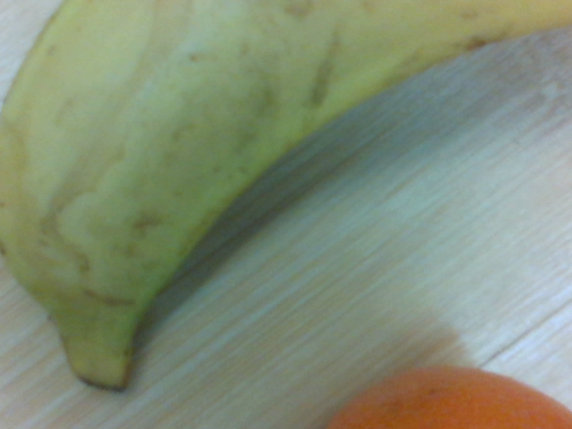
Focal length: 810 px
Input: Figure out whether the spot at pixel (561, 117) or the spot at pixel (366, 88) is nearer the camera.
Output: the spot at pixel (366, 88)
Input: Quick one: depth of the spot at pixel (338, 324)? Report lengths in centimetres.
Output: around 17.8 centimeters
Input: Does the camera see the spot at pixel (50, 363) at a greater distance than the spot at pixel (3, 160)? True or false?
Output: true
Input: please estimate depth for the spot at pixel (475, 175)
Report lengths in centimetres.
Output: around 18.1 centimeters
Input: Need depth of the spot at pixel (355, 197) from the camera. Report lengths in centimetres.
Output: around 17.6 centimeters
